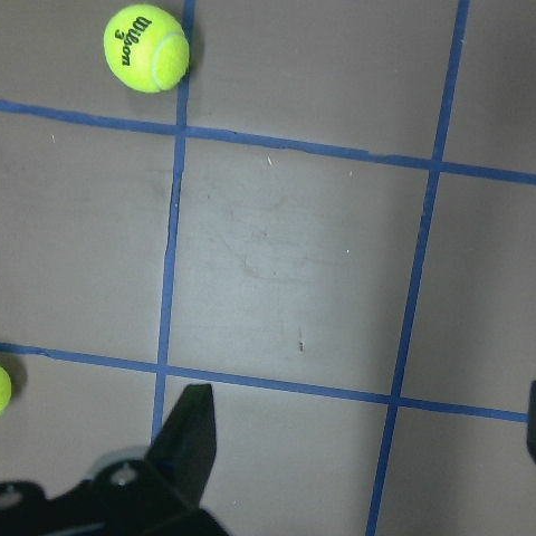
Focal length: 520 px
Prompt: L/R offset to the tennis ball at x=146, y=47 from the tips (cm)?
Response: For the fingers to line up with the tennis ball at x=146, y=47, the hand should shift 16.2 cm to the left.

Prompt: What is the remaining forward travel for the fingers to reach the tennis ball at x=146, y=47 (cm)?
Response: The fingertips would draw even with the tennis ball at x=146, y=47 after a forward move of 27.9 cm.

